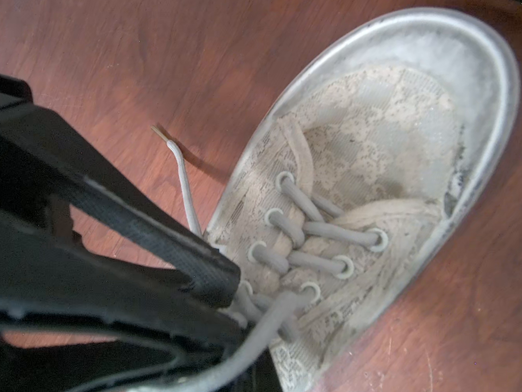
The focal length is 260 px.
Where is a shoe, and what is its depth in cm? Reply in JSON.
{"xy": [368, 162], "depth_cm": 11.0}
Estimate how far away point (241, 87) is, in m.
0.172
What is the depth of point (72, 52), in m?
0.239
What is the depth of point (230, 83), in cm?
17.5
